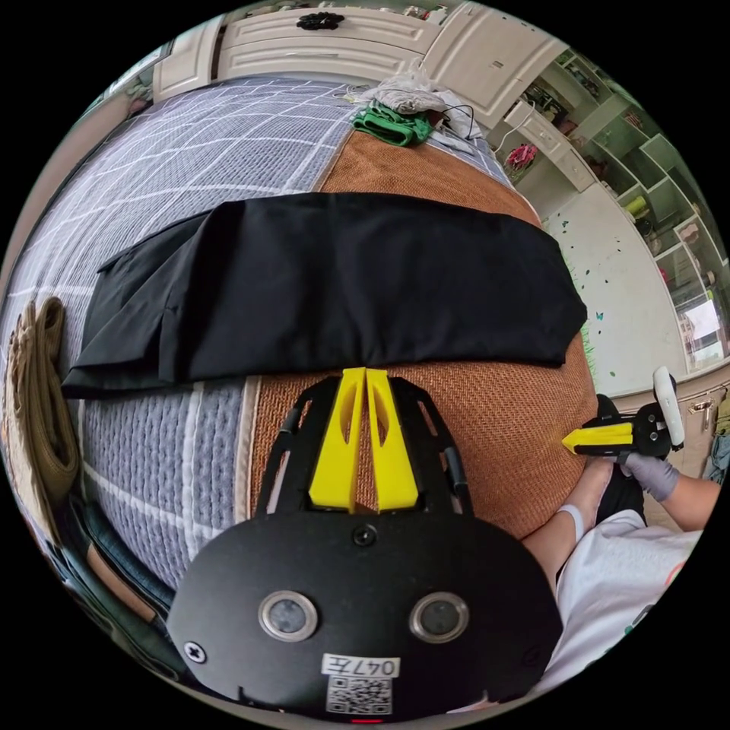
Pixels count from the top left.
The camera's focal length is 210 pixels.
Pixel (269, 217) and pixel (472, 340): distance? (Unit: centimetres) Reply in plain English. That's roughly 31.9 cm.
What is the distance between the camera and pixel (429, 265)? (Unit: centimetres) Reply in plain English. Looks like 28.3 cm.
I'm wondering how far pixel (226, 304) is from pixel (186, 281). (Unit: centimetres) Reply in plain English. Around 5.2 cm, point to point.
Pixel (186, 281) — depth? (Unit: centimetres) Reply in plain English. Looks like 16.1 cm.
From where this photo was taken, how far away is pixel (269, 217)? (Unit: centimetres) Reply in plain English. About 22.0 cm from the camera.
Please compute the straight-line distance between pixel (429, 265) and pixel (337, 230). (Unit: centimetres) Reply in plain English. I get 14.0 cm.
